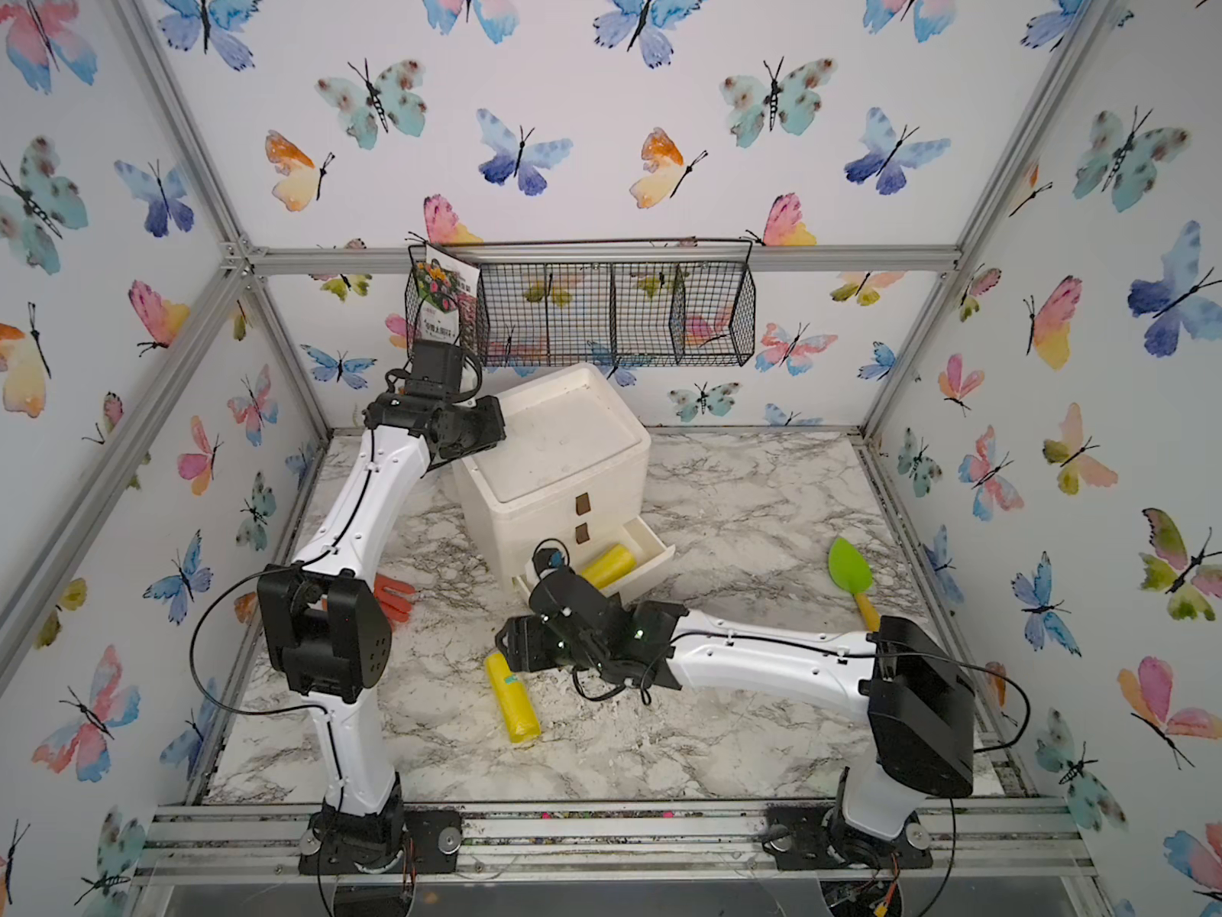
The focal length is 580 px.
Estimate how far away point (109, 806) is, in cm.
70.8
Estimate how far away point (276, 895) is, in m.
0.723
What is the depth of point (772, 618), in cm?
96.2
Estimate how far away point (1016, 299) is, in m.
0.848
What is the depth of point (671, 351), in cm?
99.4
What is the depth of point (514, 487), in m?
0.821
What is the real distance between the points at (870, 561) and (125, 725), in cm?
115.1
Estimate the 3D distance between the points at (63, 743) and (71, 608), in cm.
14.9
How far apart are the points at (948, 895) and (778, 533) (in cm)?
55.4
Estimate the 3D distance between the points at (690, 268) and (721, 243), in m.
0.069
